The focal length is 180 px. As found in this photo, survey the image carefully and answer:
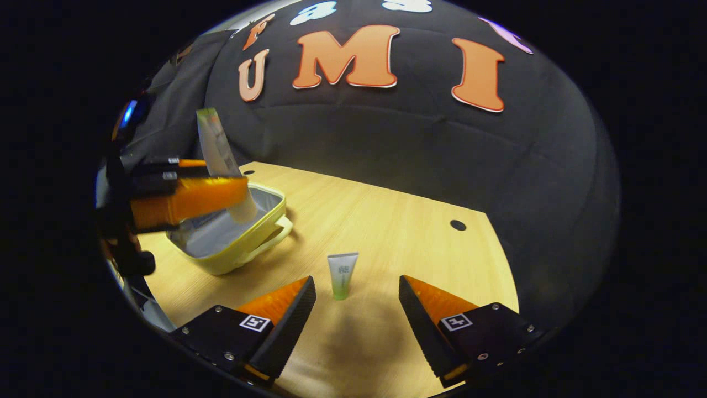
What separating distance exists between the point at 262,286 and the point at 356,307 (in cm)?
17.1

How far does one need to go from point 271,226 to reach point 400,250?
28.3 cm

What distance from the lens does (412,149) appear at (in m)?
0.502

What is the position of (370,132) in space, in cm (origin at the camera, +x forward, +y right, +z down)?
(51.7, 4.9, -25.4)

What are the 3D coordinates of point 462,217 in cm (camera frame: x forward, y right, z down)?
(50.0, 34.6, 5.0)

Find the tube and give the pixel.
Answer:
[219, 160]

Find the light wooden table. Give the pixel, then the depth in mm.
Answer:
(386, 221), 464 mm

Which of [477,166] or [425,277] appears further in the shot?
[477,166]

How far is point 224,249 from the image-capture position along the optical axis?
22.1 centimetres

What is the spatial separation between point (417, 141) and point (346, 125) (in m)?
0.233

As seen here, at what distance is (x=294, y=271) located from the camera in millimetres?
298

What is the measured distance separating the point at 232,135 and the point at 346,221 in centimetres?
83.7

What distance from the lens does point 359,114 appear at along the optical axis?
0.489 metres

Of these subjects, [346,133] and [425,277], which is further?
[346,133]

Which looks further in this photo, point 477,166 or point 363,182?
point 363,182

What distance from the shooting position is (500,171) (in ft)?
1.354

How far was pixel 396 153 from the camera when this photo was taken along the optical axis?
532 mm

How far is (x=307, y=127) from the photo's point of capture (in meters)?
0.577

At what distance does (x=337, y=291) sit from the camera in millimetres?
231
